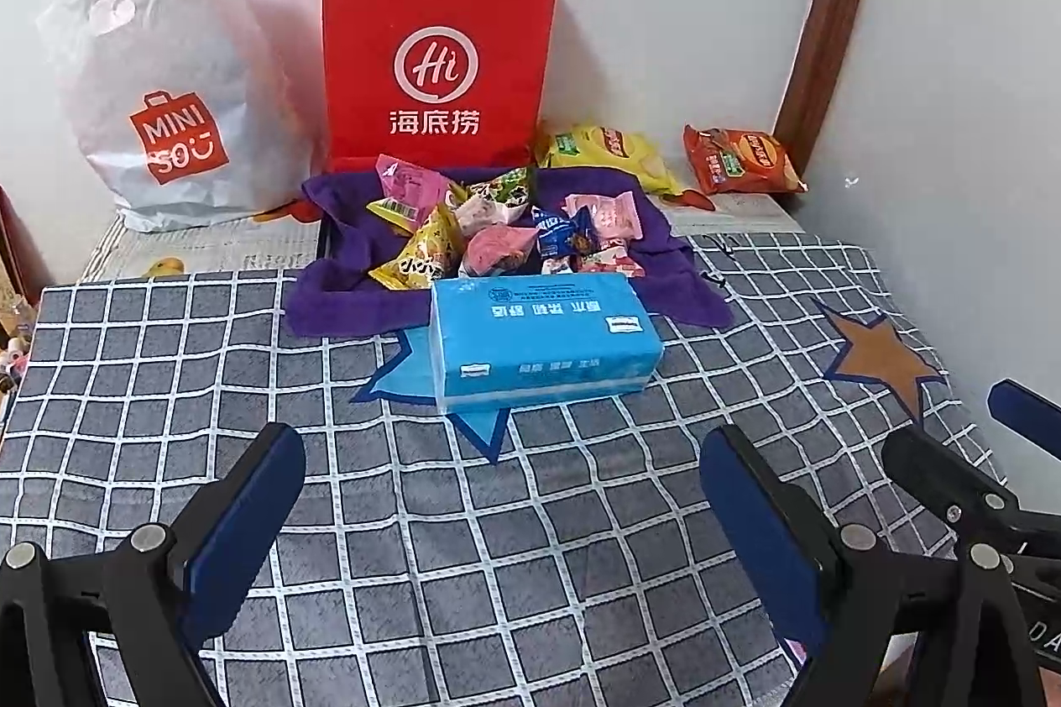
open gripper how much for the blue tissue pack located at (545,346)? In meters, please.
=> roughly 0.092m
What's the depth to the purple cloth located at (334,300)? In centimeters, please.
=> roughly 38.0cm
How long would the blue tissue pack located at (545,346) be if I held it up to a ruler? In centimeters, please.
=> roughly 15.7cm
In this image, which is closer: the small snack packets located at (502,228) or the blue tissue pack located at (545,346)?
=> the blue tissue pack
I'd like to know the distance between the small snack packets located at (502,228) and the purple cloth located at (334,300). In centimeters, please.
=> roughly 15.5cm
